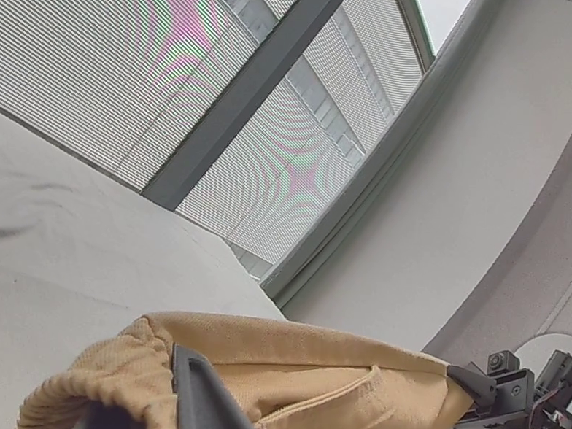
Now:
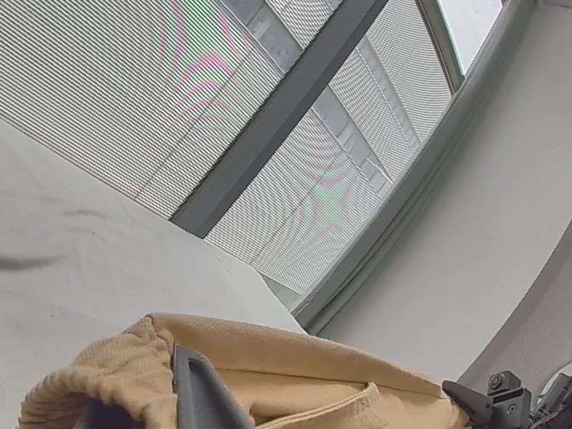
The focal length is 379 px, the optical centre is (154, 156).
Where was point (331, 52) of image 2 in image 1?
[304, 25]
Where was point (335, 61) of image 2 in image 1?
[307, 34]
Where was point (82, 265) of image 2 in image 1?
[49, 234]
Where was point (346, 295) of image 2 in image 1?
[318, 265]
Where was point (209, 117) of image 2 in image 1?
[183, 90]
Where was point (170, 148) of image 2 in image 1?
[144, 120]
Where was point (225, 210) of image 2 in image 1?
[197, 180]
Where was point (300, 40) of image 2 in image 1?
[278, 14]
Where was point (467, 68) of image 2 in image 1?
[438, 47]
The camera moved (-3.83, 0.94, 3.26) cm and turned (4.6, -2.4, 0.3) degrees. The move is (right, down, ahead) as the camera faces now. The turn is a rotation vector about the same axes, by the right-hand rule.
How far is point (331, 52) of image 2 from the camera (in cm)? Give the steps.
Match in image 1: (304, 25)
Lens distortion: too large to triangulate
Estimated depth ≈ 144.1 cm
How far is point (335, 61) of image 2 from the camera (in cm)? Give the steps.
Match in image 1: (307, 34)
Lens distortion: too large to triangulate
Estimated depth ≈ 143.5 cm
